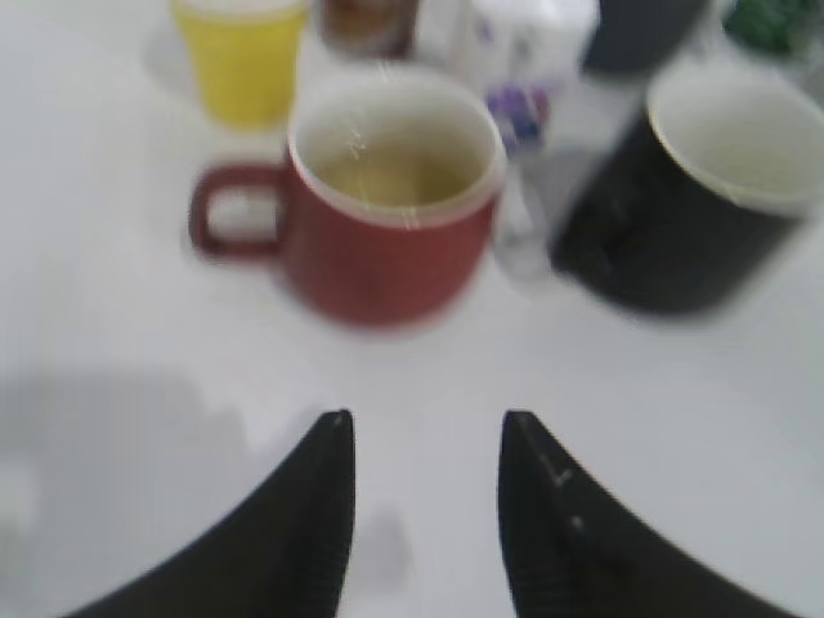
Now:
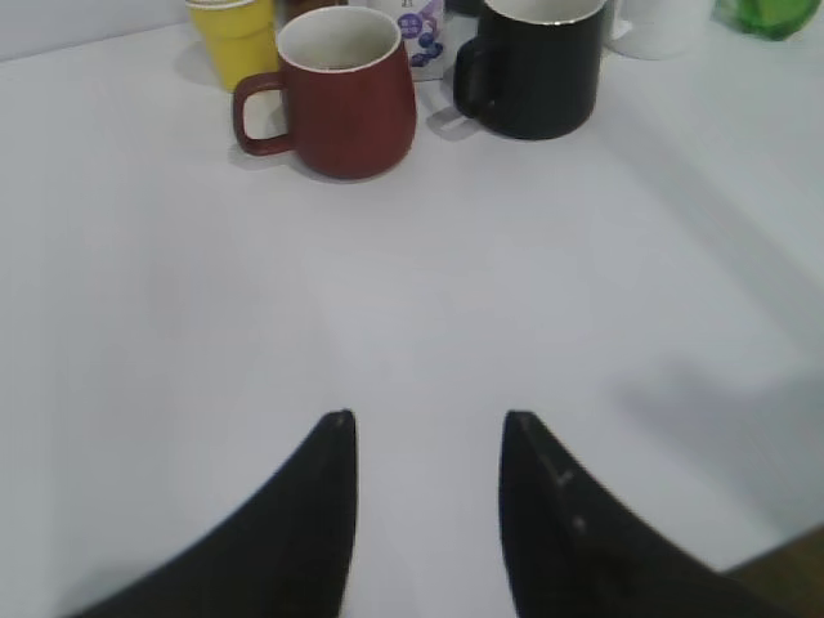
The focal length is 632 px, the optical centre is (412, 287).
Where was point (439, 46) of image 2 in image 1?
[538, 129]
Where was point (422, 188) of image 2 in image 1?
[469, 380]
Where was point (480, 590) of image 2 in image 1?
out of view
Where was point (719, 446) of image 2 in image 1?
out of view
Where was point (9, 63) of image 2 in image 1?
out of view
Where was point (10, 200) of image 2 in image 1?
out of view
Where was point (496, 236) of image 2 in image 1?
hidden
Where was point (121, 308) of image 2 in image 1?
out of view
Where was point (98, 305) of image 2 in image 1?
out of view
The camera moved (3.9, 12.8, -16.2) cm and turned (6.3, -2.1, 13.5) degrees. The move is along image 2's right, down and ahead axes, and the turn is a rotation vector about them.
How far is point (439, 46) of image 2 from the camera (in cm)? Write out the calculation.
Same point in image 1: (538, 129)
Lens distortion: small
With the camera's turn undone = (538, 129) rotated by (-6.3, 2.1, -13.5) degrees = (527, 173)
Disparity in y = 173 - 46 = 127 px
Pixels from centre = 173 - 287 = -114 px
Depth = (focal length * move down - pixels from centre * move ahead) / disparity = (632 * 12.8 - (-114) * (-16.2)) / 127 = (8089.6 - 1846.8) / 127 = 6242.8 / 127 = 49.2 cm
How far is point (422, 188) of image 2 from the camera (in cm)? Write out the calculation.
Same point in image 1: (469, 380)
Lens distortion: small
With the camera's turn undone = (469, 380) rotated by (-6.3, 2.1, -13.5) degrees = (523, 433)
Disparity in y = 433 - 188 = 245 px
Pixels from centre = 433 - 287 = 146 px
Depth = (focal length * move down - pixels from centre * move ahead) / disparity = (632 * 12.8 - 146 * (-16.2)) / 245 = (8089.6 - (-2365.2)) / 245 = 10454.8 / 245 = 42.7 cm
